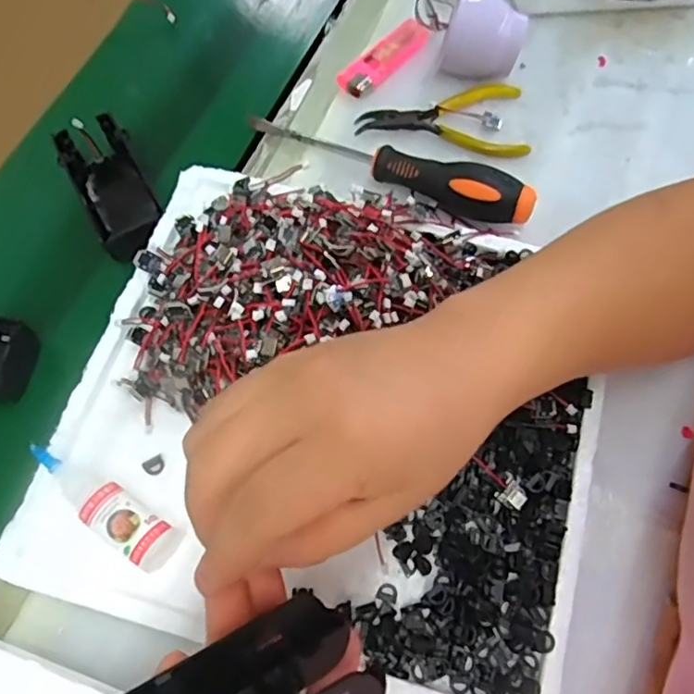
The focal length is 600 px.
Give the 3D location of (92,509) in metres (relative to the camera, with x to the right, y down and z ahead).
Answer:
(-0.119, 0.077, 0.286)

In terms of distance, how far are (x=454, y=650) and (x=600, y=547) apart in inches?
3.93

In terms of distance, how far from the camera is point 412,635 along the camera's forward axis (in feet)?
0.91

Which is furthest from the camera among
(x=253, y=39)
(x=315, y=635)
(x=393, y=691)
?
(x=253, y=39)

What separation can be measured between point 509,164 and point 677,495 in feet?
0.77

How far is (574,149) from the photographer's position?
410mm

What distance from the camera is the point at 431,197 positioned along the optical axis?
387 millimetres

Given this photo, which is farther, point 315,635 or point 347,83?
point 347,83

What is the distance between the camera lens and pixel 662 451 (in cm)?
32.9

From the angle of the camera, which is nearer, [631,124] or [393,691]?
[393,691]

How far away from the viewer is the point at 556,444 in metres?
0.31

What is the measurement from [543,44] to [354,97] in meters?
0.15

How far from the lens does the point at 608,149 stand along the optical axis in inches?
16.08

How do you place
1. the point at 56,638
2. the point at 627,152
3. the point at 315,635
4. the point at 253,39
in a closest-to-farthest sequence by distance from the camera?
the point at 315,635 < the point at 56,638 < the point at 627,152 < the point at 253,39

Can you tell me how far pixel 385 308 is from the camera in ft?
1.04

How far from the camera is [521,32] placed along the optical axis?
0.41 m

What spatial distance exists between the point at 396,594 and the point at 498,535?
59mm

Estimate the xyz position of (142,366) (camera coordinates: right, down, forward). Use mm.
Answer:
(-109, 11, 327)

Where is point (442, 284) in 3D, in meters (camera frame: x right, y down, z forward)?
(0.055, -0.035, 0.337)

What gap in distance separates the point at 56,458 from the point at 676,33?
1.680ft

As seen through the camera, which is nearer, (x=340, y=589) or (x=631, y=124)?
(x=340, y=589)

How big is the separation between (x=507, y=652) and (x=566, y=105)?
357 millimetres

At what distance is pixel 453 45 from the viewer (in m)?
0.41
